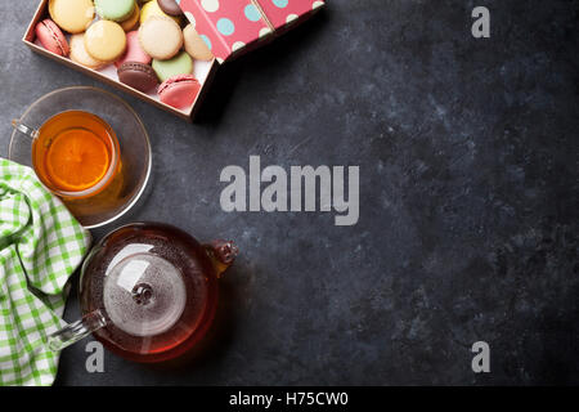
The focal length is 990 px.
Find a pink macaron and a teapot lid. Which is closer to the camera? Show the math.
Pink macaron: pixel (179, 90), depth ≈ 101.7 cm
Teapot lid: pixel (144, 294), depth ≈ 91.0 cm
Compare the depths: 91.0 < 101.7
Answer: teapot lid
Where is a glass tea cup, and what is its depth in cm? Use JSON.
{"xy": [73, 153], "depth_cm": 102.3}
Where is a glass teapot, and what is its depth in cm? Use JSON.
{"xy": [148, 291], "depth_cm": 91.1}
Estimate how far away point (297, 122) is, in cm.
107.3
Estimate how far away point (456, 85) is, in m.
1.084
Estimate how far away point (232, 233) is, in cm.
106.5
